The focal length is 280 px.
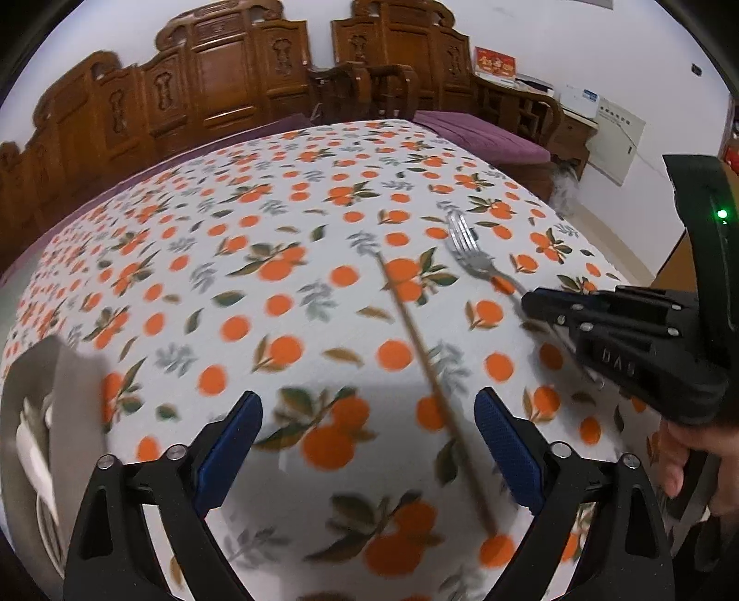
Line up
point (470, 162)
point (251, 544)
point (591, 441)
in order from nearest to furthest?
point (251, 544)
point (591, 441)
point (470, 162)

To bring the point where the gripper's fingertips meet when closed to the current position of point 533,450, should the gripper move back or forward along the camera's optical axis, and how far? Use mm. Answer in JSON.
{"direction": "back", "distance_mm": 61}

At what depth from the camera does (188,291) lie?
0.198 m

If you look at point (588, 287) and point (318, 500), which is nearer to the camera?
point (318, 500)

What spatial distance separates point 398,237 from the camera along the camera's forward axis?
239 mm

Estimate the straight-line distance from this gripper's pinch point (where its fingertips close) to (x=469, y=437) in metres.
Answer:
0.064

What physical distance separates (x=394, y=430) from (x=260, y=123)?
3.769 ft

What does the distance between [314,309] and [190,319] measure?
96mm

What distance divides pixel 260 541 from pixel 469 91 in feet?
5.290

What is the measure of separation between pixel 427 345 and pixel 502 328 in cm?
5.8

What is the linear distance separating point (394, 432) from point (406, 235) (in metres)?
0.166

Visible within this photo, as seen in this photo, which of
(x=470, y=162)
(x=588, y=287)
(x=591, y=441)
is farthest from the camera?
(x=470, y=162)

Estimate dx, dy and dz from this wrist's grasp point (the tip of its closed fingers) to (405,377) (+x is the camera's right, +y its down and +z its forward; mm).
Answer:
(21, 1, 30)

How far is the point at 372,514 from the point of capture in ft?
0.372

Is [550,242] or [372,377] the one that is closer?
[372,377]

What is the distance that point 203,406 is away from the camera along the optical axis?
143mm

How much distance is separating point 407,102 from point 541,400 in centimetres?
70.0

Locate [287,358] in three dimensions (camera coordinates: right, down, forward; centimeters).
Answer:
(-4.9, 2.7, 16.6)

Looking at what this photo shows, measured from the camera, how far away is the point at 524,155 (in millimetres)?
735

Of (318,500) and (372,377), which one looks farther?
(372,377)

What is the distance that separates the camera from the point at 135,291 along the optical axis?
0.652ft

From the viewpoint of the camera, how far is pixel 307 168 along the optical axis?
1.092 feet

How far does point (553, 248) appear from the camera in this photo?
0.802 feet

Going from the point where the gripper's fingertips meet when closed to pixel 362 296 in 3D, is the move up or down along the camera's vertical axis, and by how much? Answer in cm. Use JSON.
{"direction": "up", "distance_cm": 4.7}

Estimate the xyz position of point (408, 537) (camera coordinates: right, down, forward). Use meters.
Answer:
(0.019, 0.108, 0.106)

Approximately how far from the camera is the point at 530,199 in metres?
0.307

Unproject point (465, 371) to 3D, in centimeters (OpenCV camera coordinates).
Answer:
(5.8, 3.4, 16.3)
